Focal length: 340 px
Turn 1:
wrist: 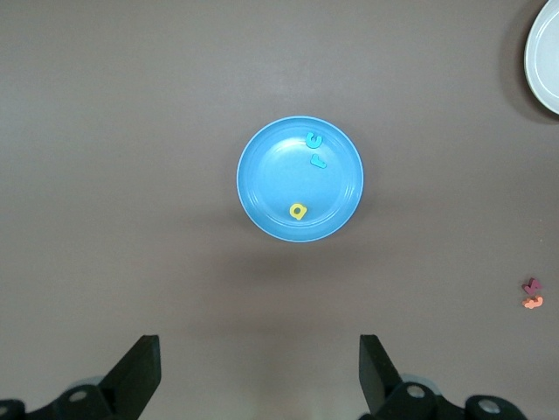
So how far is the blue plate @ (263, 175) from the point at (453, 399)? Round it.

~0.55 metres.

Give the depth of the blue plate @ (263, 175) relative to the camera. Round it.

~0.55 metres.

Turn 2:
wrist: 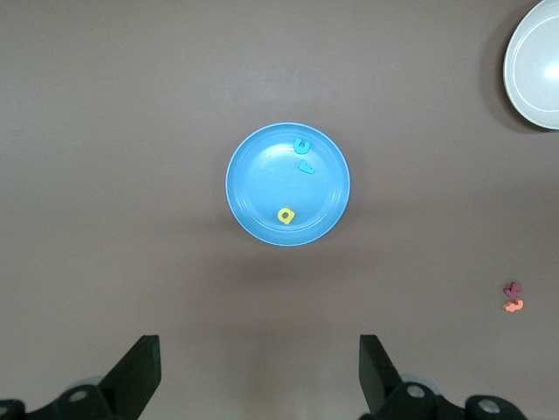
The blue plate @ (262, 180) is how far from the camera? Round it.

~0.56 metres.

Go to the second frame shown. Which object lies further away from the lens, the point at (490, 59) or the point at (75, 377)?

The point at (75, 377).

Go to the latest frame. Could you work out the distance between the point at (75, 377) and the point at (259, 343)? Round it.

~0.36 metres.

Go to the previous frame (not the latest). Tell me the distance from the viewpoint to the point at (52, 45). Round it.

~0.52 metres.

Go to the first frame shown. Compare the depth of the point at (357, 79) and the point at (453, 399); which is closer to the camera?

The point at (357, 79).

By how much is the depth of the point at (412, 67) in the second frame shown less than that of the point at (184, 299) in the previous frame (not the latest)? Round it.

0.09 metres.

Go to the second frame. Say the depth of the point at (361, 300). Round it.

~0.60 metres.

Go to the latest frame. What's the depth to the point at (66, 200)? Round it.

~0.57 metres.

